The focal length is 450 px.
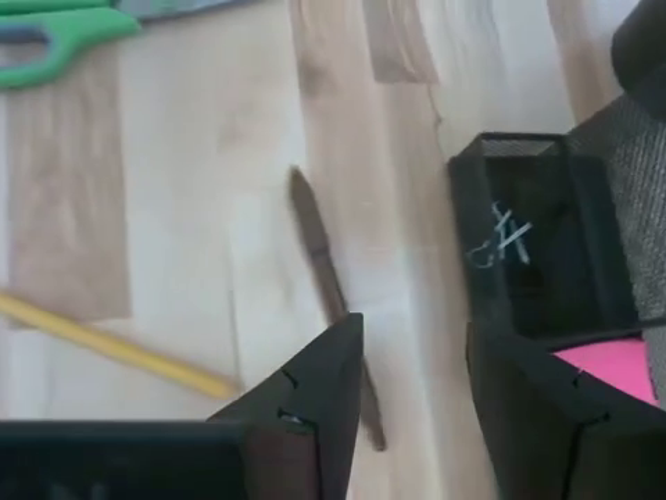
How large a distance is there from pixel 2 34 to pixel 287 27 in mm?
132

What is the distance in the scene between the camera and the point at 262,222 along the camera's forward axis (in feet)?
0.74

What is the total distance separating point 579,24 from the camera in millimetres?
296

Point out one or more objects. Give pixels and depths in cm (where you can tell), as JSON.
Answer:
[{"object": "dark pen", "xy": [323, 257], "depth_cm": 22.8}, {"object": "black mesh organizer", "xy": [622, 181]}]

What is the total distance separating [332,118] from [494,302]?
0.422ft

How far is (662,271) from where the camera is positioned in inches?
6.99

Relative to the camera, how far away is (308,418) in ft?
0.20

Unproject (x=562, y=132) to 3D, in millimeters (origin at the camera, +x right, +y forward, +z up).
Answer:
(146, 274, 74)

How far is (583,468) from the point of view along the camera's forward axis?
55mm

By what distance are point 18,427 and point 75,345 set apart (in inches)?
7.30

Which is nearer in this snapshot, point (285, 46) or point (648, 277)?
point (648, 277)

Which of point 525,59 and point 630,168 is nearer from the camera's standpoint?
point 630,168

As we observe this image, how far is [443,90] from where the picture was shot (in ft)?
0.86

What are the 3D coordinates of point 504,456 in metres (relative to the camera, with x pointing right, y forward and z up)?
(0.032, 0.081, -0.039)

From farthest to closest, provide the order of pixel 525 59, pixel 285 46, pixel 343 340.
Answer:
1. pixel 525 59
2. pixel 285 46
3. pixel 343 340

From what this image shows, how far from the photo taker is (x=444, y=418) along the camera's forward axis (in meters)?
0.22

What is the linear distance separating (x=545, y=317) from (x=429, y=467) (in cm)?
9.5

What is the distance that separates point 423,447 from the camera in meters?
0.22
